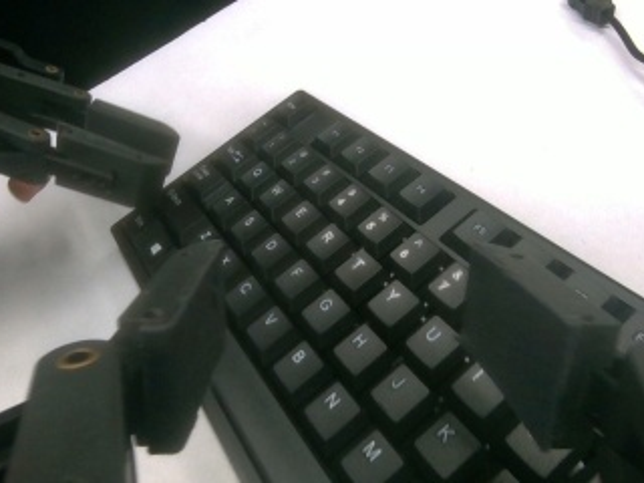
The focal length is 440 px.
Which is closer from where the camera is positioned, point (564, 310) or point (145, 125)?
point (564, 310)

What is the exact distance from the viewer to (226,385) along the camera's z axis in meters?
0.15

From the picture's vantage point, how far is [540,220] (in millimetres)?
180

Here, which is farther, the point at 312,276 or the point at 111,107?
the point at 111,107

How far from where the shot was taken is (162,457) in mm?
158

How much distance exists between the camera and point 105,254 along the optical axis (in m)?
0.23

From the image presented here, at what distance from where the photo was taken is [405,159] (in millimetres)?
189

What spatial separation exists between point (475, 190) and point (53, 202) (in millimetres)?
249

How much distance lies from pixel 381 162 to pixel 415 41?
13.4cm

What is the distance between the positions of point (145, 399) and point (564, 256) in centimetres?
13.2

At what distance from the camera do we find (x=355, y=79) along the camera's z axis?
0.27 meters

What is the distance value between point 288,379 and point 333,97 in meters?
0.18

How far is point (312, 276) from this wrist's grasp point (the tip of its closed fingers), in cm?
5.3

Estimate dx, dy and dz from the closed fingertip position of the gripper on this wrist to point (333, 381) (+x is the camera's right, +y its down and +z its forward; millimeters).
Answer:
(-1, 38, 28)

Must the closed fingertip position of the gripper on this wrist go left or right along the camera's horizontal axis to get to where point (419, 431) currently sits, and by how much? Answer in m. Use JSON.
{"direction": "right", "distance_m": 0.023}

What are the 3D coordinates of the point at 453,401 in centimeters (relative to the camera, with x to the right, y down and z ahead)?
(3.8, 4.7, 12.8)

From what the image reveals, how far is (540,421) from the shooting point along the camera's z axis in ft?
0.24

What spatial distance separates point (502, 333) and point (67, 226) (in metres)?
0.25

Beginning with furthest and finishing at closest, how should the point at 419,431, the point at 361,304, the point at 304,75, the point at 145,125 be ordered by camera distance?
the point at 304,75
the point at 145,125
the point at 361,304
the point at 419,431

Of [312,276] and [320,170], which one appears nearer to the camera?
[312,276]

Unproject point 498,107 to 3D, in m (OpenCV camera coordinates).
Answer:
(0.089, -0.068, 0.224)

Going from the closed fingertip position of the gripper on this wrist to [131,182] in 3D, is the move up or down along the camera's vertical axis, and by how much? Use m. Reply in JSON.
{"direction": "up", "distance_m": 0.032}

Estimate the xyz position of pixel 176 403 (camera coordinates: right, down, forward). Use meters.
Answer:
(-0.023, 0.025, 0.068)

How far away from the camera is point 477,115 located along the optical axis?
0.23 metres

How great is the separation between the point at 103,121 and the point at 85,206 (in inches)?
3.29

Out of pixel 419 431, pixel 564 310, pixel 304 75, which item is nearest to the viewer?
pixel 564 310

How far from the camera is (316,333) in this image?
0.493 ft
